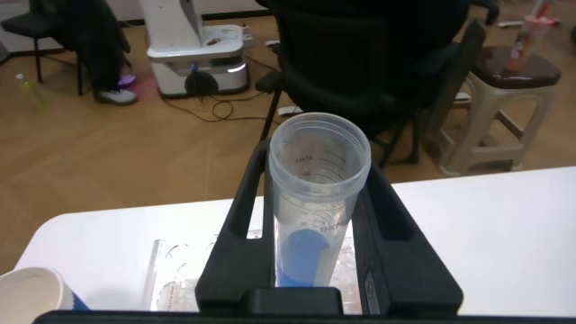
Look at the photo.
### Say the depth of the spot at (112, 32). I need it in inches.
Along the camera's viewing axis, the spot at (112, 32) is 70.5 inches out.

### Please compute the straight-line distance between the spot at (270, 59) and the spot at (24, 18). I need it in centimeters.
From the spot at (270, 59) to the spot at (24, 18) it is 158.6 centimeters.

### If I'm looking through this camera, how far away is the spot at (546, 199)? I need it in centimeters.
Looking through the camera, the spot at (546, 199) is about 38.9 centimeters away.

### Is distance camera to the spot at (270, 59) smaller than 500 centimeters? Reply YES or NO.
YES

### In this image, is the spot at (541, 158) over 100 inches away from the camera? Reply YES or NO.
NO

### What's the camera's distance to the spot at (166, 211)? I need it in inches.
The spot at (166, 211) has a depth from the camera of 15.4 inches.

